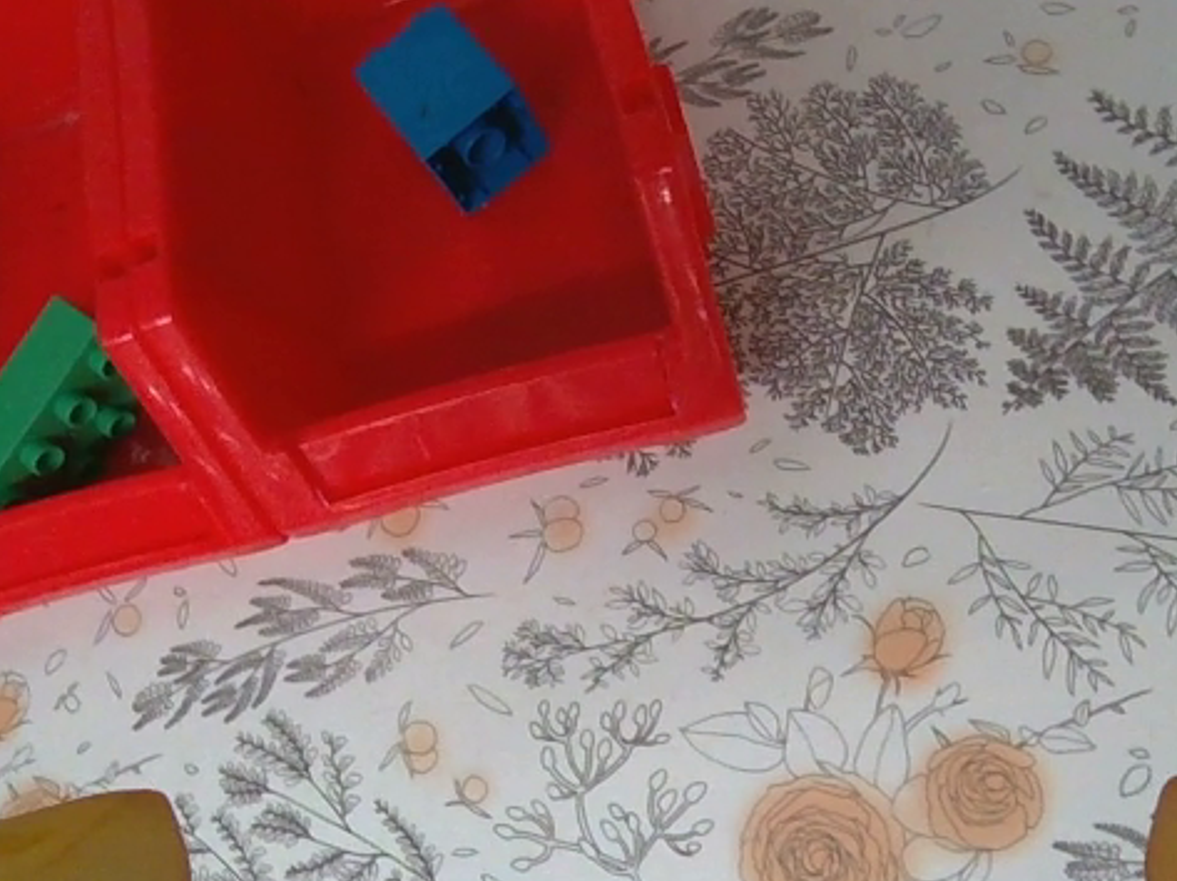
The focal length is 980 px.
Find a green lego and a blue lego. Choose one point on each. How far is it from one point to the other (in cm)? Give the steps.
Green lego: pixel (38, 434), depth: about 26.3 cm
Blue lego: pixel (459, 110), depth: about 25.3 cm
Gap across the image: about 14.5 cm
Depth gap = 26.3 - 25.3 = 1.0 cm
Straight-line distance = sqrt(gap across the image^2 + depth gap^2) = sqrt(14.5^2 + 1.0^2) = 14.5 cm
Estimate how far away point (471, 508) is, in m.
0.269
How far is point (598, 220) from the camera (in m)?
0.275
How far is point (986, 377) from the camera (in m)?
0.248
